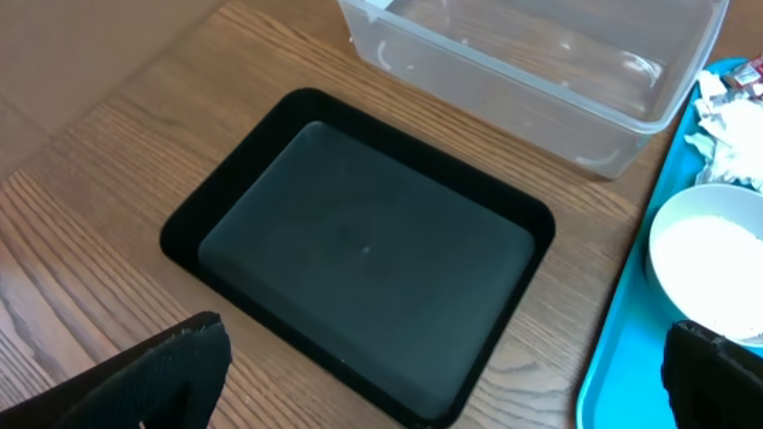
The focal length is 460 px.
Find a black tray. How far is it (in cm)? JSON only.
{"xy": [356, 237], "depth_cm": 39.4}
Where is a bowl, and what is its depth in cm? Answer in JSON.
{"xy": [733, 203], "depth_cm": 35.9}
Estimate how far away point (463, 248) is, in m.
0.385
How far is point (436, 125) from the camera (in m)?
0.450
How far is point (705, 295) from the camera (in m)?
0.347
